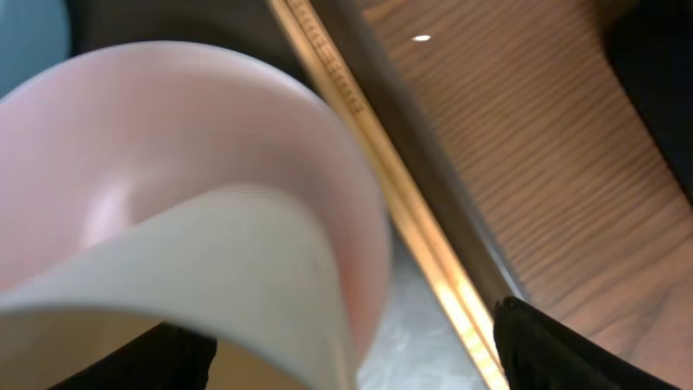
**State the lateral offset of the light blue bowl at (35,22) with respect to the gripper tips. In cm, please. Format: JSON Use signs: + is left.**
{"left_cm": 11.8}

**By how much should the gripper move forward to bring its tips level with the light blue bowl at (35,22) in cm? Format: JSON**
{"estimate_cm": 7.6}

